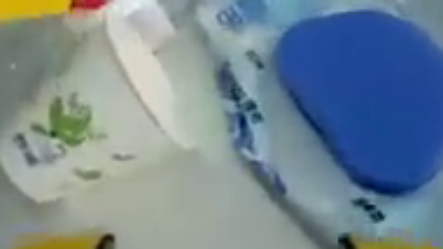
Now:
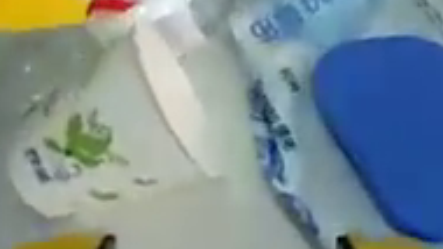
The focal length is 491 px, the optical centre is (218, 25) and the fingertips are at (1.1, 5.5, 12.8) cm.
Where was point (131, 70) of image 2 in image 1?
[106, 57]
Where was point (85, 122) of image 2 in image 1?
[65, 104]
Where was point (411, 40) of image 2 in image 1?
[365, 14]
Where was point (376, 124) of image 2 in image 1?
[336, 90]
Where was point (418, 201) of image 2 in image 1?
[379, 156]
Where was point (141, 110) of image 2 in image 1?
[117, 91]
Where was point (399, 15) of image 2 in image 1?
out of view
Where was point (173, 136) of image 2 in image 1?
[148, 113]
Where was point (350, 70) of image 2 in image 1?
[310, 45]
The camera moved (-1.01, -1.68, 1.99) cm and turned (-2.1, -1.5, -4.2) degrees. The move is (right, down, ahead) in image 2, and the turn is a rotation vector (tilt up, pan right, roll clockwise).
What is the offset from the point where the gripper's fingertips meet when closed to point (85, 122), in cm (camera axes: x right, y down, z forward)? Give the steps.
Match in image 1: (65, 104)
Lens distortion: small
Corrected for the turn = (65, 104) rotated by (2.1, 1.5, 4.2) degrees = (75, 74)
Parallax in y = 74 − 122 = -48 px
Pixels from centre = 74 − 25 = 49 px
Depth = (focal length × move down − pixels from centre × move ahead) / parallax = (491 × (-1.68) − 49 × 1.99) / (-48) = (-824.88 − 97.51) / (-48) = -922.39 / (-48) = 19.2 cm
Right of the camera ≈ -5.4 cm
Down from the camera ≈ 4.0 cm
From the fingertips = (right, down, depth) − fingertips = (-5.4, 4.0, 19.2) − (1.1, 5.5, 12.8) = (-6.5, -1.5, 6.4) cm
Between the fingers? no
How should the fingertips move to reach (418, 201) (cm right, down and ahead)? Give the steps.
Match in image 1: (379, 156)
Lens distortion: too large to triangulate
Depth ≈ 17.5 cm
Right of the camera ≈ 8.0 cm
Down from the camera ≈ 7.0 cm
From the fingertips = (right, down, depth) − fingertips = (8.0, 7.0, 17.5) − (1.1, 5.5, 12.8) = (6.9, 1.5, 4.7) cm
Between the fingers? no
